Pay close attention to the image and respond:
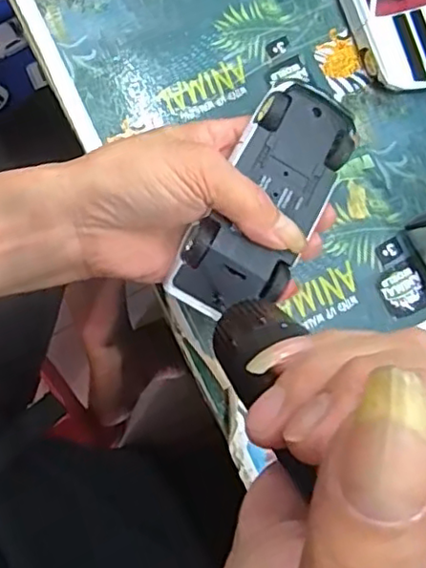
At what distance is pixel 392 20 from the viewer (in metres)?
0.352

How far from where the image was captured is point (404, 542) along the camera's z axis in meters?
0.114

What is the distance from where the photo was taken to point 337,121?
0.313 metres

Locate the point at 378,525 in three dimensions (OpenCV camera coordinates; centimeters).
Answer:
(2.7, 3.8, 11.3)

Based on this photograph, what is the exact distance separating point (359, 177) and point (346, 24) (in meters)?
0.100

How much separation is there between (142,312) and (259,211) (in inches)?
31.90

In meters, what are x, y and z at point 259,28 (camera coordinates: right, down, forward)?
(0.030, -0.161, 0.364)

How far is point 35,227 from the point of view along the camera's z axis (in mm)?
279

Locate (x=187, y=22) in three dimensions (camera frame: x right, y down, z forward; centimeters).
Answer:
(-1.5, -16.4, 35.9)

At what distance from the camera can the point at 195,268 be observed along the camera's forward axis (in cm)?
30.1

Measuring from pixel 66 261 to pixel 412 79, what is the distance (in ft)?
0.750

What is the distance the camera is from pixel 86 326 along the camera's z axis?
0.833m

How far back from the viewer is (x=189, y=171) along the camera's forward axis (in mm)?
267

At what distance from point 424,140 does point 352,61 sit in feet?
0.217

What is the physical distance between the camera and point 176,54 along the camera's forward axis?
0.357 m

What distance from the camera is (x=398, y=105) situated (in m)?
0.377

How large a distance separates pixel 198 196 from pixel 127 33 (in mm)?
148
